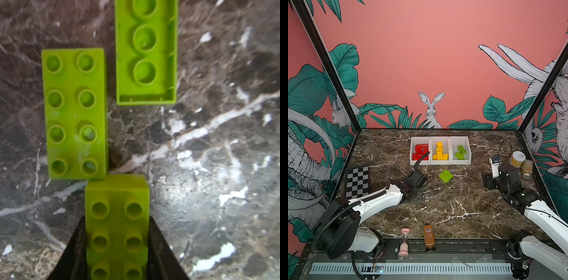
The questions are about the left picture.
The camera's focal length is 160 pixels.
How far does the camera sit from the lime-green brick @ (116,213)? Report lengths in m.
About 0.076 meters

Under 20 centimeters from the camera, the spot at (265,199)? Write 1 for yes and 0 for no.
1

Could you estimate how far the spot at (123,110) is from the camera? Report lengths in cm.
About 9.9 centimeters

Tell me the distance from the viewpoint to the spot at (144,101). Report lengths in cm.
About 9.0 centimeters

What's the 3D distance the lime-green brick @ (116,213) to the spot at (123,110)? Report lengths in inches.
About 2.2 inches

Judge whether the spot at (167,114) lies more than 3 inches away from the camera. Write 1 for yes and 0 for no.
1

